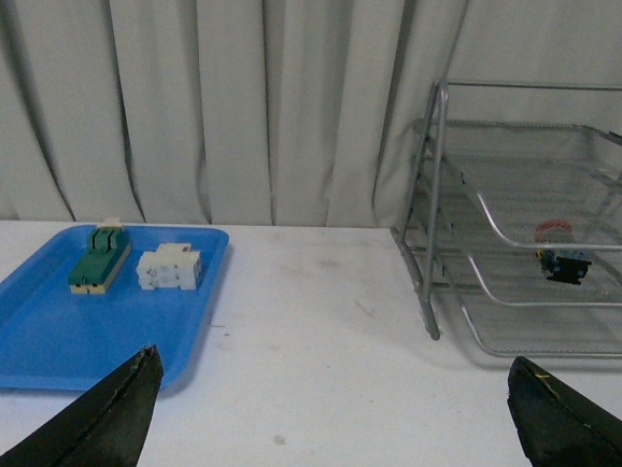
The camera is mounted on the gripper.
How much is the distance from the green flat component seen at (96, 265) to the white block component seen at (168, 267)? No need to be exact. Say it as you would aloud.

Ten centimetres

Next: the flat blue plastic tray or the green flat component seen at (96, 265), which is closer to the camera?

The flat blue plastic tray

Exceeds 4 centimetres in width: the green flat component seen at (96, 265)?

Yes

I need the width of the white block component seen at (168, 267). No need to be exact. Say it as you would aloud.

Eight centimetres

